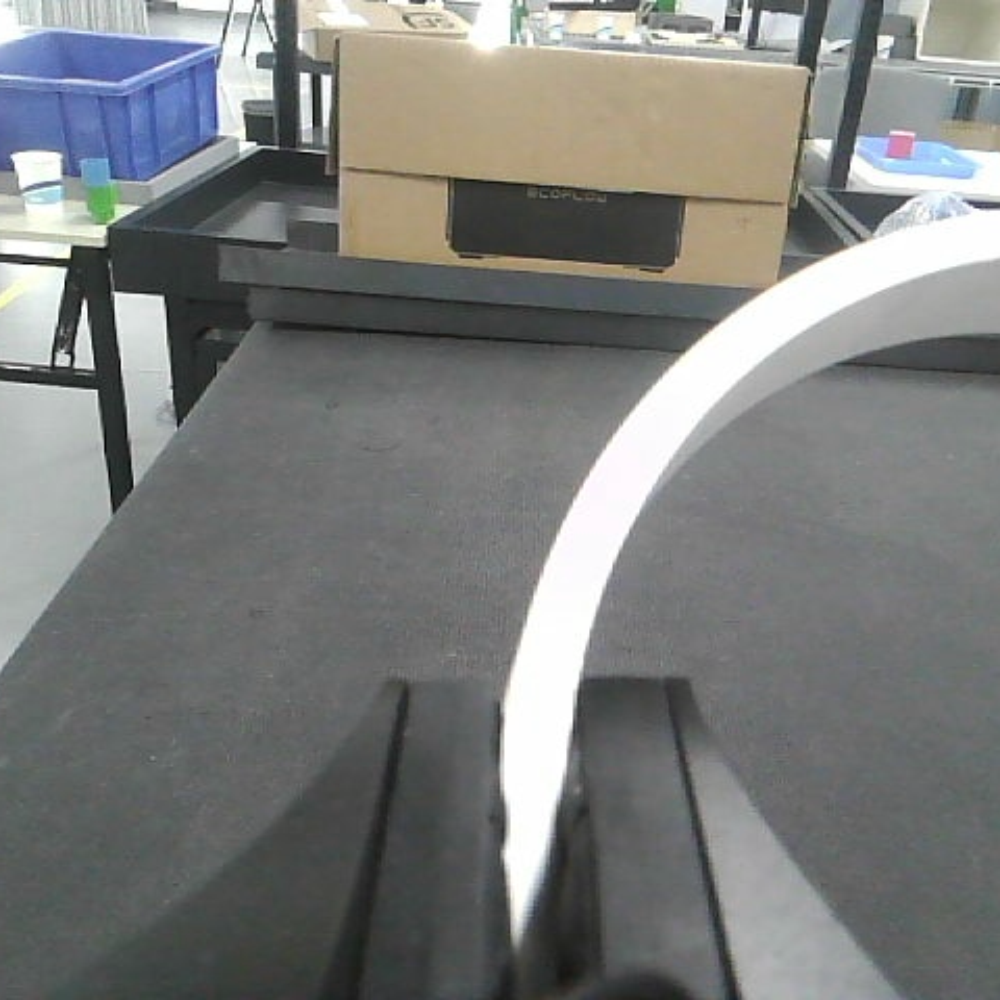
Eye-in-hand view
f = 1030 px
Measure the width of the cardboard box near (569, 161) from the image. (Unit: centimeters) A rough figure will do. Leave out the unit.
21
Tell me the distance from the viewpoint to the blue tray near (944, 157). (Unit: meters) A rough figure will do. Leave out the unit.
2.39
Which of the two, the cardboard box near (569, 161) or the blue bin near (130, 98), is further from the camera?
blue bin
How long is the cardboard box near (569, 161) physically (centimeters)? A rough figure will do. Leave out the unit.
45
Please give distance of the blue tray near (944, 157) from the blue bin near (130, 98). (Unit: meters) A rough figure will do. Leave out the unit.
1.77
